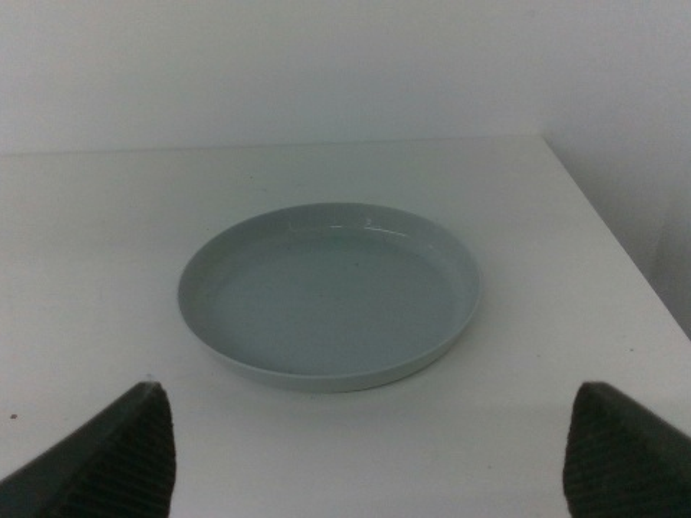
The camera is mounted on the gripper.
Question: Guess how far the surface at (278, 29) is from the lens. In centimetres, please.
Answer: 56.8

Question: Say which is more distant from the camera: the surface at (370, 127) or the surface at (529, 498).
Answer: surface at (370, 127)

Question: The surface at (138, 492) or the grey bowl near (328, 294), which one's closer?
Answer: surface at (138, 492)

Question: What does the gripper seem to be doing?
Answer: Possibly approaching a dish; the task isn't clear

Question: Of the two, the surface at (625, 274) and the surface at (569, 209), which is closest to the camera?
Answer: surface at (625, 274)

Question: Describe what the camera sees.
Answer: A shallow, round, grey-green dish sits empty on a white surface with a few small dark specks. Pale walls rise behind it and to the right. Two dark gripper fingers reach in from the bottom corners.

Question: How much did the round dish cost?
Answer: The photo doesn't show what the dish cost, so I can't tell.

